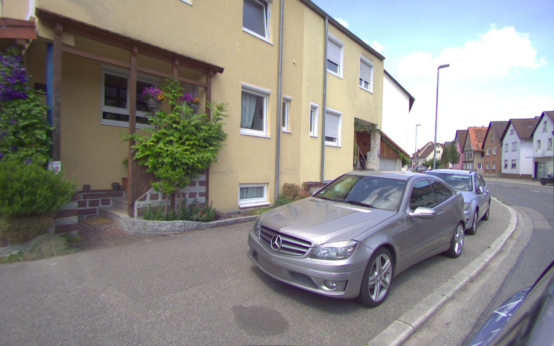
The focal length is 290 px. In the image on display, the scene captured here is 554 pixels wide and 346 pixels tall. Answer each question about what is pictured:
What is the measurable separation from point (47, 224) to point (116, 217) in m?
1.57

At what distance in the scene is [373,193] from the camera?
521 cm

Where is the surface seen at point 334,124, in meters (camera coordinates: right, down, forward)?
(2.46, -1.76, 11.58)

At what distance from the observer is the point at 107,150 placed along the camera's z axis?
21.9ft

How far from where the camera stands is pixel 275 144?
349 inches

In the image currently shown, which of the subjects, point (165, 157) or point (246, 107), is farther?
point (246, 107)

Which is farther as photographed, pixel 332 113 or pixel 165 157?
pixel 332 113

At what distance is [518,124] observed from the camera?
4563cm

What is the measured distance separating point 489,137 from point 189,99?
69.7m

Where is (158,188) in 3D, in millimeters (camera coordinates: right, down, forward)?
(-2214, 345, 5519)

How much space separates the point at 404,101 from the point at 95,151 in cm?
2325

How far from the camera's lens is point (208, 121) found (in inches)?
267

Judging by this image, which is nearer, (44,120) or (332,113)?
(44,120)

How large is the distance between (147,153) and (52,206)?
1807 mm

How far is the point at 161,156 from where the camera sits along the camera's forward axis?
18.7ft

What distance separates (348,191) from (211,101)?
12.7ft

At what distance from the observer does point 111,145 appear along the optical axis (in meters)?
6.75

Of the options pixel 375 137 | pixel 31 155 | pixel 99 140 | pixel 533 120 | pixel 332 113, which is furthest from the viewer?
pixel 533 120

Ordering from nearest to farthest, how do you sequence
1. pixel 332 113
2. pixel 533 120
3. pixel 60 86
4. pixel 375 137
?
pixel 60 86, pixel 332 113, pixel 375 137, pixel 533 120

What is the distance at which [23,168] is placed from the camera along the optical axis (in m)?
3.96

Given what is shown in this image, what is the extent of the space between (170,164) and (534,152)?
5626cm

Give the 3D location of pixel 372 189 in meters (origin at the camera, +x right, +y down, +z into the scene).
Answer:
(1.81, 0.35, 5.21)

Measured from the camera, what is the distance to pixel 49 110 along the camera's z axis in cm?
488
